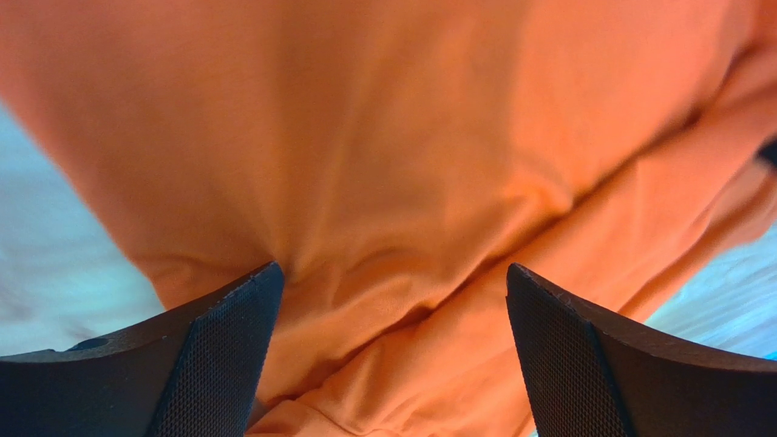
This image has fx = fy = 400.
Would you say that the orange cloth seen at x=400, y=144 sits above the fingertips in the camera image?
Yes.
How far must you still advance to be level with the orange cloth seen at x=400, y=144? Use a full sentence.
Counting only the direction the gripper points, the orange cloth seen at x=400, y=144 is ahead of the jaw tips by 3.7 centimeters.
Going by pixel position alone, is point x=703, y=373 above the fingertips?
No.
